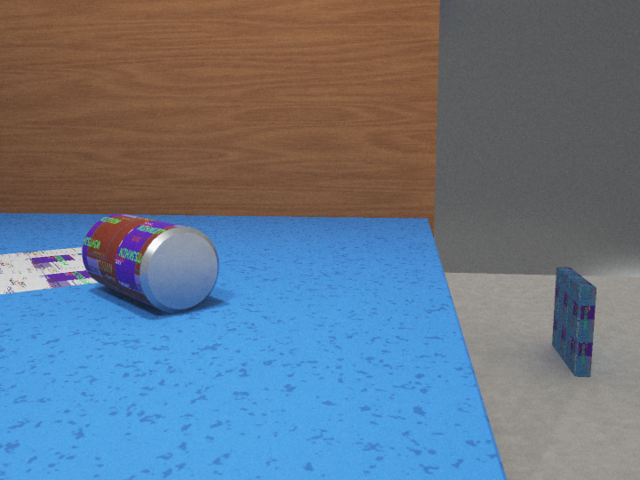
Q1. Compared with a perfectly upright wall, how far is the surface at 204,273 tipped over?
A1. about 0°

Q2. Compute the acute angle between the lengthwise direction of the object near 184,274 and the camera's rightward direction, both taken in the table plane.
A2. about 49°

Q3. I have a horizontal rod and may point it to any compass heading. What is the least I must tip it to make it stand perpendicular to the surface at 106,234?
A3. about 40°

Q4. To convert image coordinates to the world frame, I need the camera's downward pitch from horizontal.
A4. about 9°

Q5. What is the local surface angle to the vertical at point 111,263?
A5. about 3°

